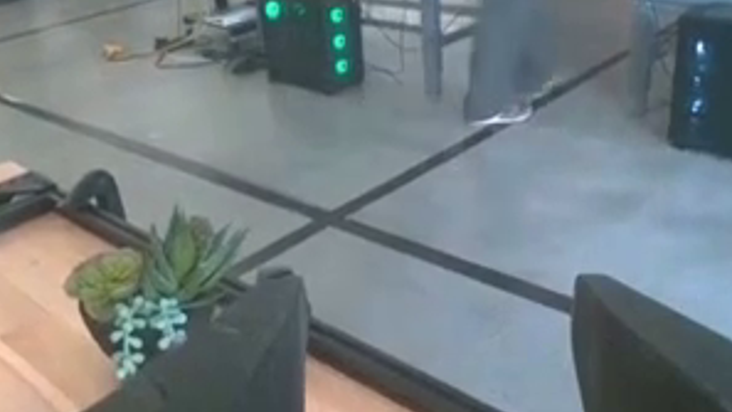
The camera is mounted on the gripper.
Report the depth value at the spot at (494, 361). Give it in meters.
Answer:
1.93 meters
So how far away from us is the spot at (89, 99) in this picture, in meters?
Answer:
3.89 meters
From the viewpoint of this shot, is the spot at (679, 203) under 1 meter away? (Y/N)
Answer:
N
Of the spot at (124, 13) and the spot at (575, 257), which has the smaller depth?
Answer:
the spot at (575, 257)
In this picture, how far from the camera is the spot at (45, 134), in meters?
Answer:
3.47 meters
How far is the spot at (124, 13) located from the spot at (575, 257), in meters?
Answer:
3.95 meters
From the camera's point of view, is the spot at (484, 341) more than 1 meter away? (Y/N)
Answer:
Y
